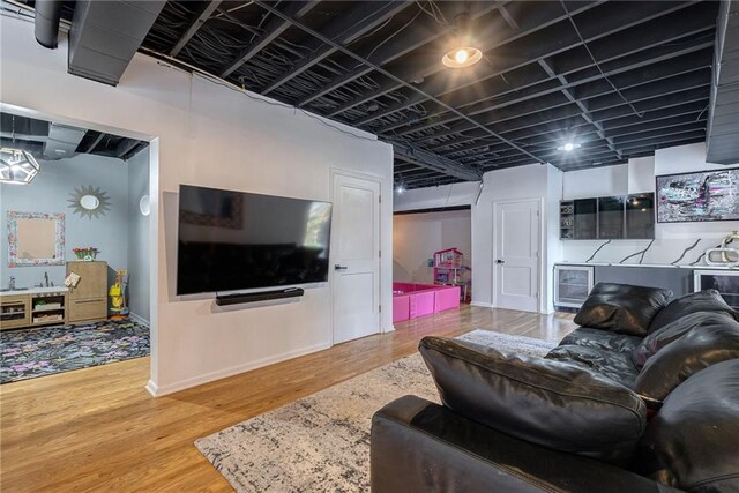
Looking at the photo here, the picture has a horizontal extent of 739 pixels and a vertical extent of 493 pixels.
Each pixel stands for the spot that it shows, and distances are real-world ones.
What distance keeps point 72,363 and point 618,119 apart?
6872mm

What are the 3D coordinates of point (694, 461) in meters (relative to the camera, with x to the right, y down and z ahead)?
(0.69, 0.45, 0.71)

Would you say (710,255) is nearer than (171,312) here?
No

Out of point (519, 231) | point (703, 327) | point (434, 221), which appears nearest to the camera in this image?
point (703, 327)

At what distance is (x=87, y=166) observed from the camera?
5.63m

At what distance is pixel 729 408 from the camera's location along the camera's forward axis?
764mm

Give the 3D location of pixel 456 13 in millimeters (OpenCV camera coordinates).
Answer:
(573, -1534, 2211)

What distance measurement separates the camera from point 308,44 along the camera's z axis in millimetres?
2799

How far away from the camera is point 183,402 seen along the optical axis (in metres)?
2.67

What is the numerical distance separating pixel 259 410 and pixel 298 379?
61cm

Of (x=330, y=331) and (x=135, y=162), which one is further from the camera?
(x=135, y=162)

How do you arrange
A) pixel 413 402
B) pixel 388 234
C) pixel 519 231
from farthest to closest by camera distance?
pixel 519 231 → pixel 388 234 → pixel 413 402

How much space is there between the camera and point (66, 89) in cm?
238

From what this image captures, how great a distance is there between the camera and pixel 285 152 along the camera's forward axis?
3.65 m

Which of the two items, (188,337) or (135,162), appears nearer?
(188,337)

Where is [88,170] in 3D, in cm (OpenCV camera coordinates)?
(-472, -128, 564)

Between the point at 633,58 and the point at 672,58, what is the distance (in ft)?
1.49

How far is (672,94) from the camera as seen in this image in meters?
3.58

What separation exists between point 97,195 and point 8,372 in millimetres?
3440

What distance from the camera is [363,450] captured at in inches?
79.2

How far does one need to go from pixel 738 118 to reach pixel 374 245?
13.0 ft

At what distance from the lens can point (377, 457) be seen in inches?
42.2

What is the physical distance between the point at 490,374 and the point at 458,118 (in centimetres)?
379
